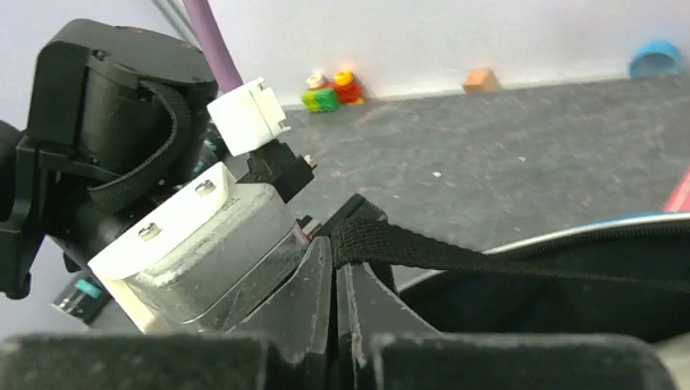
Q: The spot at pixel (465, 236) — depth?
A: Roughly 49.1 cm from the viewpoint.
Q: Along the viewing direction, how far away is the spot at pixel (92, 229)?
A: It's 21.5 cm away.
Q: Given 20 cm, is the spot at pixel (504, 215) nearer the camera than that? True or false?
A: false
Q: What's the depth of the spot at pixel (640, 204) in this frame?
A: The camera is 42.1 cm from the spot at pixel (640, 204).
